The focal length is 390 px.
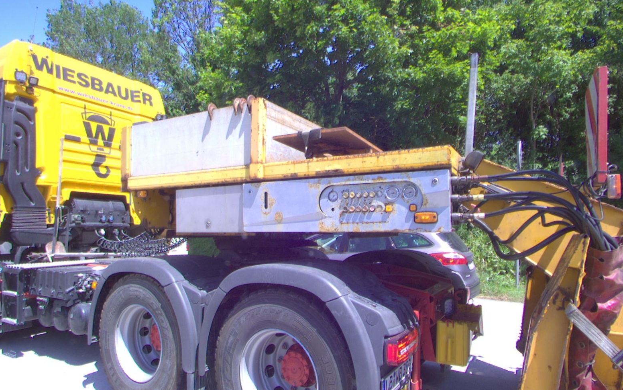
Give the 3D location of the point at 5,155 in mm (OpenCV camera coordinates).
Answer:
(-3529, -439, 4449)

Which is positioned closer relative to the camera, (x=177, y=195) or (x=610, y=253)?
(x=610, y=253)

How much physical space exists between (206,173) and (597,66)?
2.12 metres

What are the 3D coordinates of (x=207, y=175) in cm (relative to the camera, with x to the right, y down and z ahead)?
(-69, -12, 261)

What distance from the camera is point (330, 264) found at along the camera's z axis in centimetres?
472

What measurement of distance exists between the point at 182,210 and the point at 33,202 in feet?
8.21

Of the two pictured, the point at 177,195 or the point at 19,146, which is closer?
the point at 177,195

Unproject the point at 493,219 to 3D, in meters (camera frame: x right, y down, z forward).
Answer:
(0.94, 0.12, 2.07)

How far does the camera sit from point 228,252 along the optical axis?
3216 millimetres

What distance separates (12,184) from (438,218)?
478 cm

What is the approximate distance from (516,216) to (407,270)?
1844mm

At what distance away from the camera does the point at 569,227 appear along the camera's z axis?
1937 millimetres

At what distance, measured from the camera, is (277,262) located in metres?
3.59

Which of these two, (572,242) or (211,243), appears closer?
(572,242)

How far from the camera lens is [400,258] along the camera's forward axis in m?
3.81

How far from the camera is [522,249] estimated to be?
2.17 m

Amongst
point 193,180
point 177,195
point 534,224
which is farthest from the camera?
point 177,195

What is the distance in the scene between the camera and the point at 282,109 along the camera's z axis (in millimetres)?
2606

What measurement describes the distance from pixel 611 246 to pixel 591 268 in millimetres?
159

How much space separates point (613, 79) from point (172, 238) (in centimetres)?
329

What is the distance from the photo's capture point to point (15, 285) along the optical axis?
4348 millimetres

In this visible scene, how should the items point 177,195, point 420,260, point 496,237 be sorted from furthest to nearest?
point 420,260
point 177,195
point 496,237

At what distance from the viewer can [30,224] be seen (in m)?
4.63
